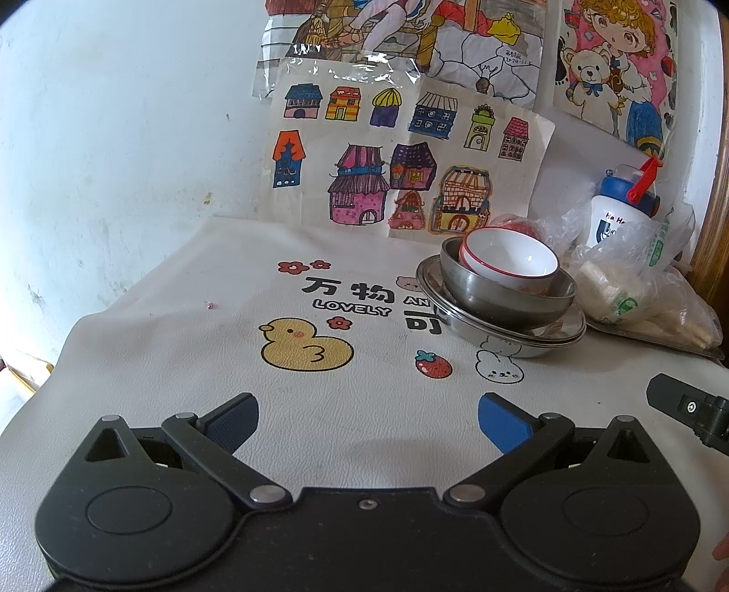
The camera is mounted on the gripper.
Distance of the tablecloth at column 182, row 355 from camera < 9.1 centimeters?
no
What's nearer the camera in this picture, the steel bowl at column 505, row 298 or the blue-capped bottle at column 622, row 214?
the steel bowl
From where the camera stands, is the surface at column 335, row 546 or the surface at column 407, row 409 closer?
the surface at column 335, row 546
Please tell me the depth of the surface at column 278, row 382 as seen from the camera. I need it in centimetres.
around 20.7 centimeters
